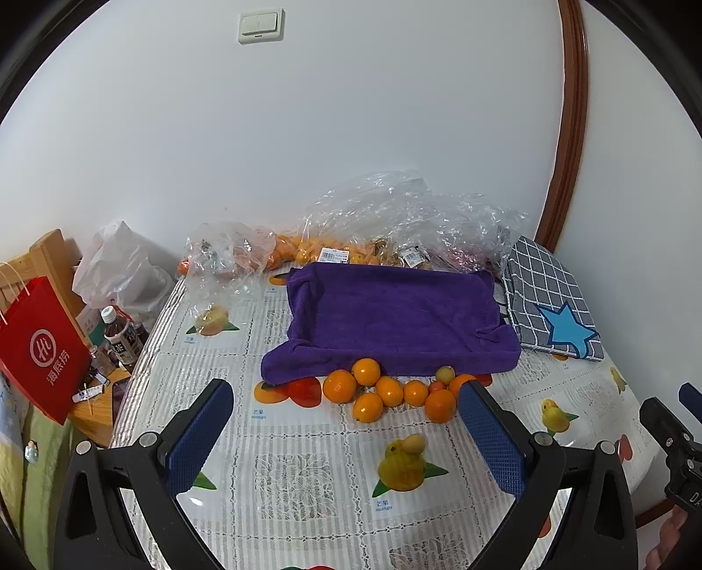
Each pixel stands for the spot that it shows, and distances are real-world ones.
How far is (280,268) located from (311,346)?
0.788ft

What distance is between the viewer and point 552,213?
1.933 feet

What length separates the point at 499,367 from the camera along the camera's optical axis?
340 mm

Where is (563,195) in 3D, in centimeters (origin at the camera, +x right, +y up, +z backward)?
(62.4, 31.4, -54.2)

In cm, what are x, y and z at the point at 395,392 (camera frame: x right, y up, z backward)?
(5.5, -10.2, -29.7)

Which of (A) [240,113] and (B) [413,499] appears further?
(A) [240,113]

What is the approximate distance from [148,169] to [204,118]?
18.4 cm

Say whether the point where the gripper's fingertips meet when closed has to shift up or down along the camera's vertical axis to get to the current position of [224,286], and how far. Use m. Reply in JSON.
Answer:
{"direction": "up", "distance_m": 0.064}

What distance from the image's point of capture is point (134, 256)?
0.426 metres

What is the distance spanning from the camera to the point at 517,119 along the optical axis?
18.06 inches

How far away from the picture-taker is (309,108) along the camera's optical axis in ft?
1.435

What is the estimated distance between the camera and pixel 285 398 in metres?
0.303

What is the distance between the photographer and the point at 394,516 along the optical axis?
0.200 meters

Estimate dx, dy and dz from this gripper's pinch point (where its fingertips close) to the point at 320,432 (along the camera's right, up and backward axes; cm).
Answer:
(-2.9, -10.7, -14.4)

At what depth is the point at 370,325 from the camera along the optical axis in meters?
0.410

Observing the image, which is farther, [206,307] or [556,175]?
[556,175]

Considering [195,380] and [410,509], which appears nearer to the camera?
[410,509]

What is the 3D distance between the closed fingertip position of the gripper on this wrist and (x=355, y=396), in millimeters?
199

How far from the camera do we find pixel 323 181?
538 millimetres

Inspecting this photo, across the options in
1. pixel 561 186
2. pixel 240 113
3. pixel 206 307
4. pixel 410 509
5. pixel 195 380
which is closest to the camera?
pixel 410 509

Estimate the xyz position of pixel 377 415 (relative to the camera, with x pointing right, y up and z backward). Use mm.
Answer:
(35, -124, -282)

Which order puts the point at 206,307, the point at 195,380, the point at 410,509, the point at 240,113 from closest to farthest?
the point at 410,509 < the point at 195,380 < the point at 206,307 < the point at 240,113

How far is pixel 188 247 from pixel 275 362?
29.9 cm

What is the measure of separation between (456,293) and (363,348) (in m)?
0.228

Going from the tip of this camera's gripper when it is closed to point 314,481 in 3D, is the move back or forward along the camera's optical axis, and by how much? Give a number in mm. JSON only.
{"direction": "forward", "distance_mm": 97}

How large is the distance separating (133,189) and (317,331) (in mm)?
580

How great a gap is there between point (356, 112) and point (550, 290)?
565 mm
